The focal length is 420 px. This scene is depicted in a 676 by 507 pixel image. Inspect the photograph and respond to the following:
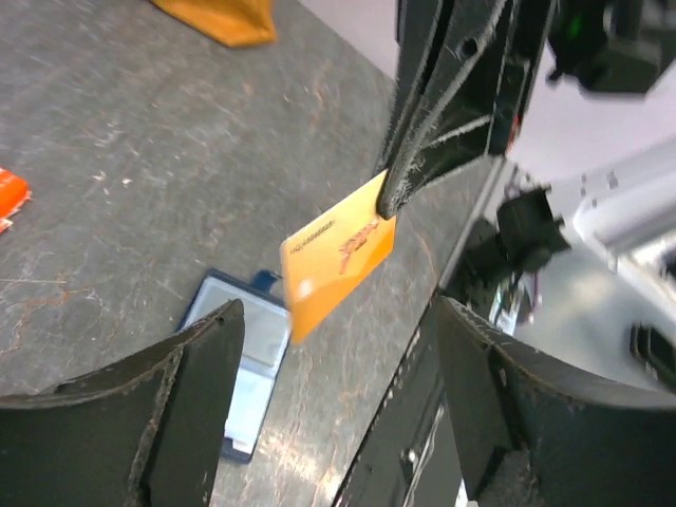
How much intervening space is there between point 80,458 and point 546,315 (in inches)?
26.21

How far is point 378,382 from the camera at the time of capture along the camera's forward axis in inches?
17.62

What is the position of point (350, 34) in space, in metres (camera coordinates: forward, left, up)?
(0.761, -0.011, 0.408)

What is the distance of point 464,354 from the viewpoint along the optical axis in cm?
11.5

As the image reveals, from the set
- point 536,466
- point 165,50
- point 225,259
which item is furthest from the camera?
point 165,50

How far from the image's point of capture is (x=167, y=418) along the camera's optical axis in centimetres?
8.4

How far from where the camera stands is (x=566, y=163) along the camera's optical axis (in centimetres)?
76.5

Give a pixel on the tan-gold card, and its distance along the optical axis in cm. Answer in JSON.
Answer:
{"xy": [338, 255], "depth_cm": 17.9}

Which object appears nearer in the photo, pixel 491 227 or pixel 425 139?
pixel 425 139

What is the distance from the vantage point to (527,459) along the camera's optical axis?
2.99 inches

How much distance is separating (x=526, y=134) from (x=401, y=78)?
662mm

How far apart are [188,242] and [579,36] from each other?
37.3cm

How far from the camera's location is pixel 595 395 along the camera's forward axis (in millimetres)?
63

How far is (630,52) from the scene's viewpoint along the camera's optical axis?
0.827 ft

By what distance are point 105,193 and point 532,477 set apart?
0.442 meters

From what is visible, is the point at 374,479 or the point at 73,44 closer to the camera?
the point at 374,479

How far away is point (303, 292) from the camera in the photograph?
16.6 centimetres

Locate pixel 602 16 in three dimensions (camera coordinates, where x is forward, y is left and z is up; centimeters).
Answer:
(25.0, -15.8, 14.5)
